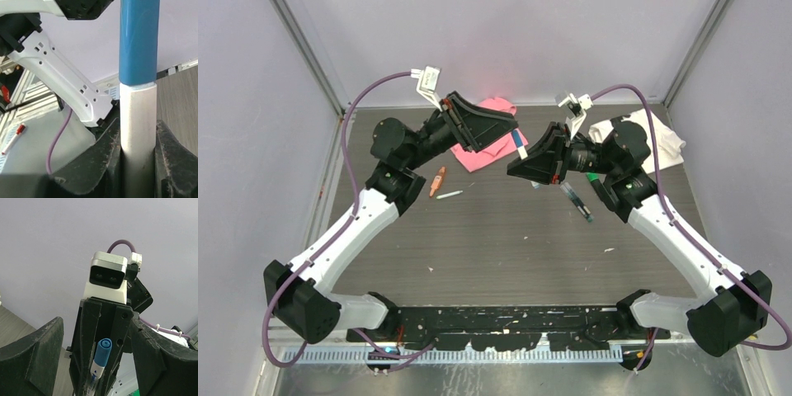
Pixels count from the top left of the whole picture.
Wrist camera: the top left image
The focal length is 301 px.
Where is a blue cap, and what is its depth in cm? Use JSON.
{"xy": [139, 35], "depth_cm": 8.8}
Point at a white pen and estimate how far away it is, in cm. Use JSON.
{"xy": [138, 146], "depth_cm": 10.1}
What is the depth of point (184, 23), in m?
0.80
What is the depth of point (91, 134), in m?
0.78
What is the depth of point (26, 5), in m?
0.36
